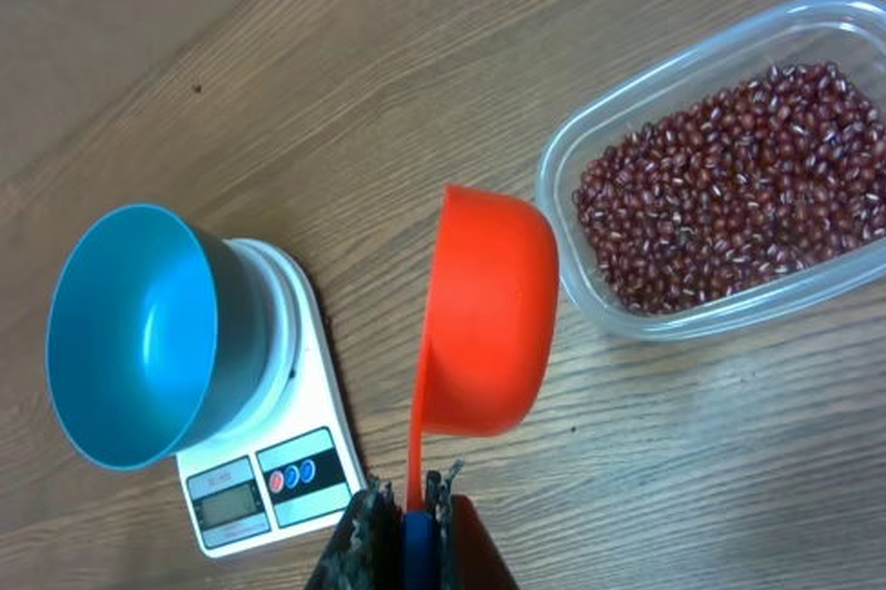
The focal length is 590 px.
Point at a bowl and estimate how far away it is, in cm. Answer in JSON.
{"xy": [845, 29], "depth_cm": 23.8}
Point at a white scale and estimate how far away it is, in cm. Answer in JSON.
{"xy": [273, 476], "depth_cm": 40.6}
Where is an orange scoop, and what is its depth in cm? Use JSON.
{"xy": [491, 314], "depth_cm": 11.0}
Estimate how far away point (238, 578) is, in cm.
43.5
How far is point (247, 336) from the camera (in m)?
0.359
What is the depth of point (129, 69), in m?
0.543
